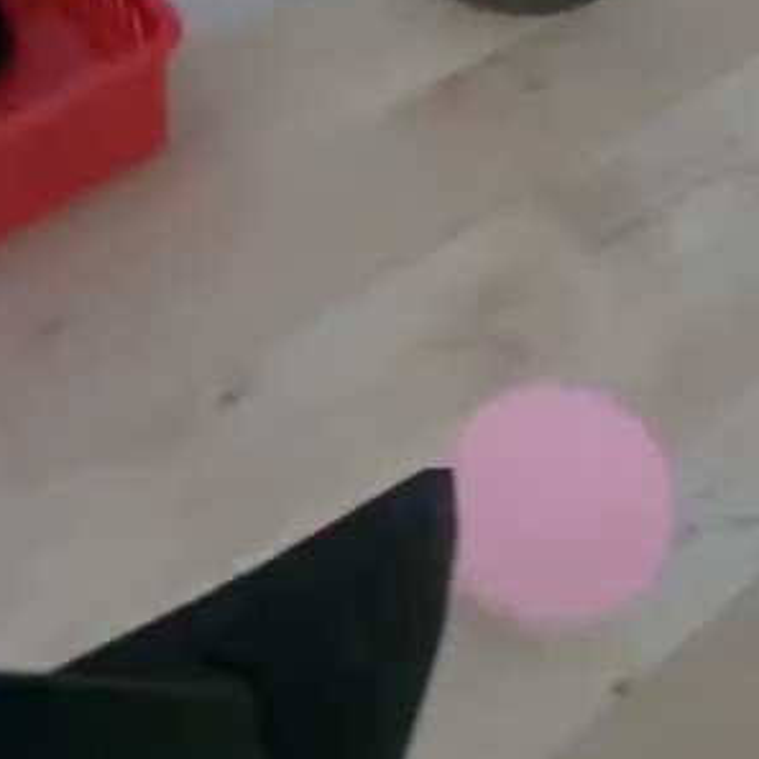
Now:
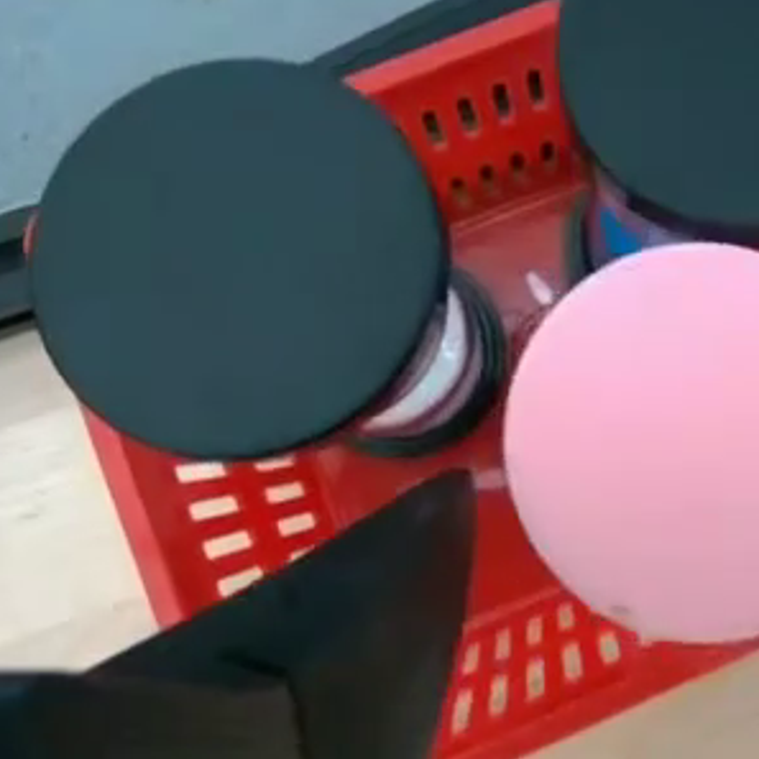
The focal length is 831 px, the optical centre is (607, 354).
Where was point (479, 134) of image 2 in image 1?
out of view
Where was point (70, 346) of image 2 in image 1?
out of view
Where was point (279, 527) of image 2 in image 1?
out of view
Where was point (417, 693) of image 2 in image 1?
on the gripper
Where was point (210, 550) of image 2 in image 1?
out of view
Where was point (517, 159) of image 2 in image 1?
out of view
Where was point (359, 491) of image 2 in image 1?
out of view
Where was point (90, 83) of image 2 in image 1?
out of view
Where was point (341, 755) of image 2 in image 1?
on the gripper
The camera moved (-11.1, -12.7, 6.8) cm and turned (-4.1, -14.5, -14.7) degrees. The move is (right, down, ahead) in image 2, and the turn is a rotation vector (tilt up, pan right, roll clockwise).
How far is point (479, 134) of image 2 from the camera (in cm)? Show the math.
Same point in image 1: out of view, so can't triangulate
Depth by eye ≈ 16.3 cm
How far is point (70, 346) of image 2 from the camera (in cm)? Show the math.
Same point in image 1: out of view, so can't triangulate
Depth by eye ≈ 8.8 cm
